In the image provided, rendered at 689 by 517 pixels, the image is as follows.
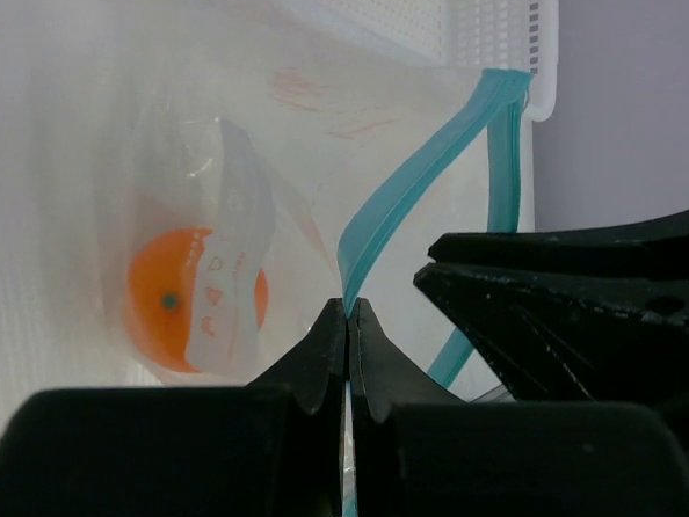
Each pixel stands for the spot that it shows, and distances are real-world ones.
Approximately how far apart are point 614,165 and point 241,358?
55.6 centimetres

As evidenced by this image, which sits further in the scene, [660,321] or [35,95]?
[35,95]

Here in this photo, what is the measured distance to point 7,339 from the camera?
0.224m

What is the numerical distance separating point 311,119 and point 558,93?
45.2 centimetres

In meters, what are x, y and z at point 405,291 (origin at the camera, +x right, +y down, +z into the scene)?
(0.059, 0.032, 0.441)

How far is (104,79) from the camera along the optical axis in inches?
9.90

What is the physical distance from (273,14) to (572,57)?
48.3 cm

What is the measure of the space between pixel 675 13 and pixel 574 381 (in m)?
0.605

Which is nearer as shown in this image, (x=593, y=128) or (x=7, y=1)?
(x=7, y=1)

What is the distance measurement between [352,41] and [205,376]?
292 mm

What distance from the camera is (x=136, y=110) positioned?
10.37 inches

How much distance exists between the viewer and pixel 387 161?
416mm

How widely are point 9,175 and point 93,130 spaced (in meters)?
0.048

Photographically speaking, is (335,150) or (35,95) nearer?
(35,95)

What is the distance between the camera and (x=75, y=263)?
9.60 inches

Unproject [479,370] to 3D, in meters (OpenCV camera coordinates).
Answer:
(0.159, 0.132, 0.535)

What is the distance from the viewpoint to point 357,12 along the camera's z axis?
383 mm

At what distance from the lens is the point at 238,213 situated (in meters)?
0.311

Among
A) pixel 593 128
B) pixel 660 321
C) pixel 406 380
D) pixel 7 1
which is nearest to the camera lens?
pixel 406 380

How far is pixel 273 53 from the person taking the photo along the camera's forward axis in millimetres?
329

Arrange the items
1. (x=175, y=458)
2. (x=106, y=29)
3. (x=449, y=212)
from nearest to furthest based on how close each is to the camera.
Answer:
(x=175, y=458) → (x=106, y=29) → (x=449, y=212)

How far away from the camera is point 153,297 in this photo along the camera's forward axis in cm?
26.5

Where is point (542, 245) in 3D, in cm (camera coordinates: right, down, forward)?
(7.4, -0.5, 16.9)
